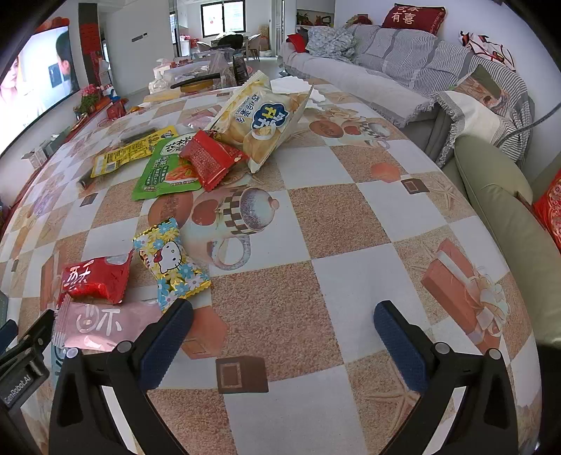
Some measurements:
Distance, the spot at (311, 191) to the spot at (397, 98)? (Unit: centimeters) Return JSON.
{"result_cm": 104.5}

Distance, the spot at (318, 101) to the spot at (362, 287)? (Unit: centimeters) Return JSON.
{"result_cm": 34.4}

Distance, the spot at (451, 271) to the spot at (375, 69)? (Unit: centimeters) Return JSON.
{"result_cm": 245.1}

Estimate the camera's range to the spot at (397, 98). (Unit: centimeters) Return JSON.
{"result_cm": 79.3}

